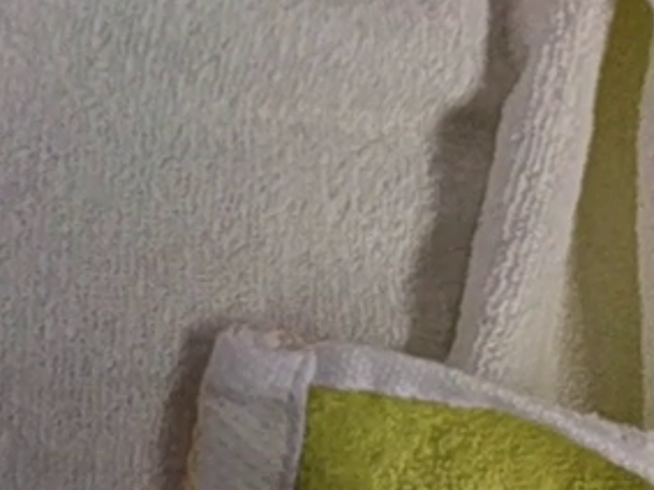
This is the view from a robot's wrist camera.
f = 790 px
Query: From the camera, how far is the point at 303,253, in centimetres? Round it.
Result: Roughly 13 cm.
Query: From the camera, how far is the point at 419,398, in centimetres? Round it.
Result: Roughly 12 cm.
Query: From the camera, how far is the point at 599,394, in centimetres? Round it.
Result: Roughly 14 cm.
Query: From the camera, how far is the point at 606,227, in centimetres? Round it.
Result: Roughly 14 cm.
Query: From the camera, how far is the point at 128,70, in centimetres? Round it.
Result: Roughly 12 cm.
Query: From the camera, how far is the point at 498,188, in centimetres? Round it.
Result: Roughly 14 cm.
